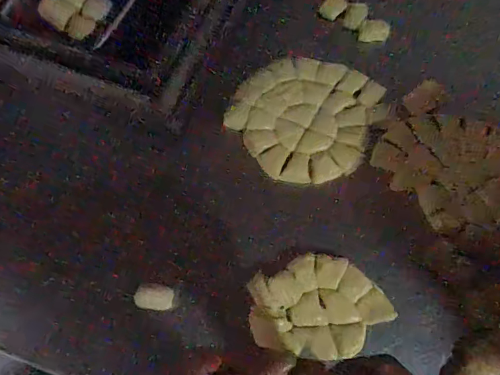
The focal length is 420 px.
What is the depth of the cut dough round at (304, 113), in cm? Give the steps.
Edge pixels: (223, 118), (382, 118)
Real size ≈ 21.0 cm
Size in pixels = 382 − 223 = 159 px
Distance = focal length × real size / size in pixels = 420 × 21.0 / 159 = 55.5 cm
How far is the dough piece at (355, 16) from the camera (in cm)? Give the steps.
Edge pixels: (355, 2), (355, 30)
Real size ≈ 4.1 cm
Size in pixels = 30 − 2 = 28 px
Distance = focal length × real size / size in pixels = 420 × 4.1 / 28 = 61.5 cm
